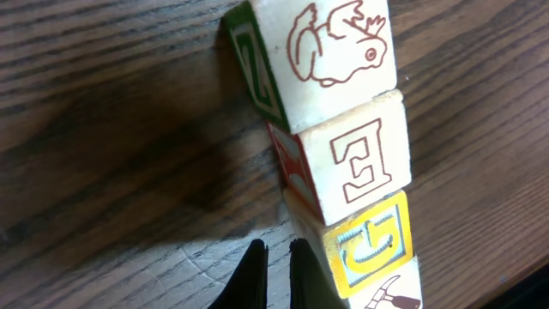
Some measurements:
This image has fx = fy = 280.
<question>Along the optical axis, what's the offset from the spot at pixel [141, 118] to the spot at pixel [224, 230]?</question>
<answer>21 millimetres</answer>
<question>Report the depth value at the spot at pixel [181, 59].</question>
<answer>78 millimetres</answer>
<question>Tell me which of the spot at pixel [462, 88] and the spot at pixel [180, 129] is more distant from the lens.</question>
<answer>the spot at pixel [462, 88]</answer>
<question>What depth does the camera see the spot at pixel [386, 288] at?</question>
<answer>96 millimetres</answer>
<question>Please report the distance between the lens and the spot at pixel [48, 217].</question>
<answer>80 millimetres</answer>
